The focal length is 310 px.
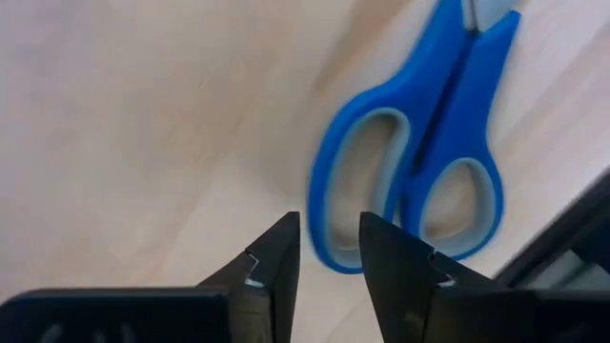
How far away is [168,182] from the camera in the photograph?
0.11 metres

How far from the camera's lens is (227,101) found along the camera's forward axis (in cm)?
9.7

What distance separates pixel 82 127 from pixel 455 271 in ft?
0.37

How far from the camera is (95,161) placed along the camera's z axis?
0.10 meters

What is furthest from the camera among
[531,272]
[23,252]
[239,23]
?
[531,272]

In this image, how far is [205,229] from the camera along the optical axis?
0.386 ft

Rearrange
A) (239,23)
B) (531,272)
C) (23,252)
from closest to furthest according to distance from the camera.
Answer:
1. (239,23)
2. (23,252)
3. (531,272)

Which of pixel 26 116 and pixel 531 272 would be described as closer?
pixel 26 116

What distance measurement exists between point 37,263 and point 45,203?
29mm

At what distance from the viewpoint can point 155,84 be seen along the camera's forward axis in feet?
0.30

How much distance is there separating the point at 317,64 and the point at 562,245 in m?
0.14

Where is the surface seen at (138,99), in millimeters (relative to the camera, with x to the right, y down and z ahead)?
(-52, -23, 94)

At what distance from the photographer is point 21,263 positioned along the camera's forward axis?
0.382 feet

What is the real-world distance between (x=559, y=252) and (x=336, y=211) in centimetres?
11.2

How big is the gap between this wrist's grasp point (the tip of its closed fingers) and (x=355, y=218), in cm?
1.3

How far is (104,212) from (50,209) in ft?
0.06

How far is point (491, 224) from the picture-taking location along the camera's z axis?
0.12 meters

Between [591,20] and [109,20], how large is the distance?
0.14 metres

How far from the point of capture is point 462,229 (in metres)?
0.13

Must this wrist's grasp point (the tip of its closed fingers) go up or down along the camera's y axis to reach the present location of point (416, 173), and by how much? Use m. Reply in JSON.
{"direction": "up", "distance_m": 0.019}

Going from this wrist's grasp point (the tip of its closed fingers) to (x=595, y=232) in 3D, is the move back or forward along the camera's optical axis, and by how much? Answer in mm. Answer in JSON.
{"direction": "forward", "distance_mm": 28}

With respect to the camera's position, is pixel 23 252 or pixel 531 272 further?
pixel 531 272

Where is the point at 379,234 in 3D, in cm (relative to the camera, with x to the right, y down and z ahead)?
(2.0, 1.7, 8.5)

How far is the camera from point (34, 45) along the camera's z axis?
85 millimetres

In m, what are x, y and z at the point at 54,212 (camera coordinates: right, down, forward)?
(-0.090, 0.014, 0.109)

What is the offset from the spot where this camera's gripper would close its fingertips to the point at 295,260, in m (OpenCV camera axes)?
(-0.013, 0.005, -0.023)
